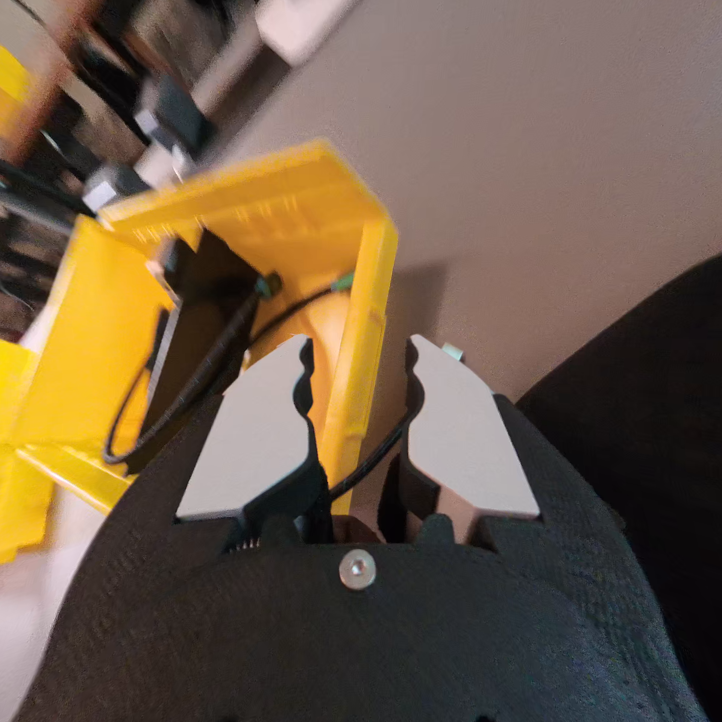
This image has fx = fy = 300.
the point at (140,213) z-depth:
250 millimeters.
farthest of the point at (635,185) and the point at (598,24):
The point at (598,24).
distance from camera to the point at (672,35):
188 millimeters.
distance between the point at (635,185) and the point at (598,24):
134 millimeters.
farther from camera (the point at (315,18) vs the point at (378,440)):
The point at (315,18).
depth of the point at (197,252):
235 millimeters.
